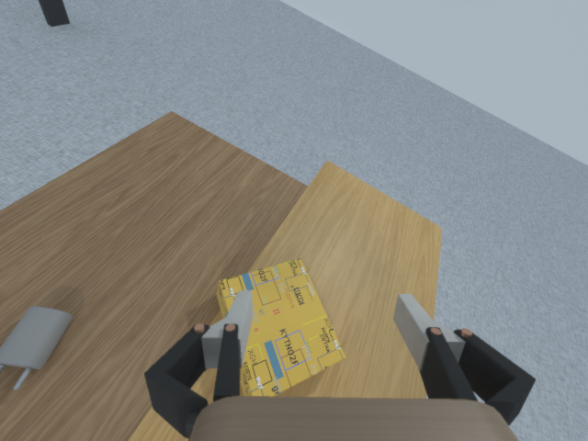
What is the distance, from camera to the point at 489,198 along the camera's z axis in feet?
7.72

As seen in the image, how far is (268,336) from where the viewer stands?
0.826 feet

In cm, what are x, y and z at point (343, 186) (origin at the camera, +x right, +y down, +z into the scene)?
(9.3, -6.3, 48.2)

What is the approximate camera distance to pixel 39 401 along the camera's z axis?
0.694 feet

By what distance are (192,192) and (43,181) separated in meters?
1.33

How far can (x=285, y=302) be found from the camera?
0.906 ft

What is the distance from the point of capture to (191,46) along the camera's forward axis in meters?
2.31

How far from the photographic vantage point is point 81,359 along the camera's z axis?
0.23 m

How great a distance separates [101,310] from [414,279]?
1.359 ft

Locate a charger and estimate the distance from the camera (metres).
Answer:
[33,340], 0.213 metres

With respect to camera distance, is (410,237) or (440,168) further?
(440,168)

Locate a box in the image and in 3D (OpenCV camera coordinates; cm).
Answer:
(282, 328), at (-1.2, 11.0, 26.0)

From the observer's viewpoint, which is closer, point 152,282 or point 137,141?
point 152,282

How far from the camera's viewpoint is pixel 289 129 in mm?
2040

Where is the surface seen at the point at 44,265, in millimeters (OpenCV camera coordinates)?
(-261, 48, 267)

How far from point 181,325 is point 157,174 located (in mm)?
222

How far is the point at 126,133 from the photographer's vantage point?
59.69 inches

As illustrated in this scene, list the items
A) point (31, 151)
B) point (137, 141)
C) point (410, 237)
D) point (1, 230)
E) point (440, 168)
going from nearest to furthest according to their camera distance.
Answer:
point (1, 230) → point (137, 141) → point (410, 237) → point (31, 151) → point (440, 168)

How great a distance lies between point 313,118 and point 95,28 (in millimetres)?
1872
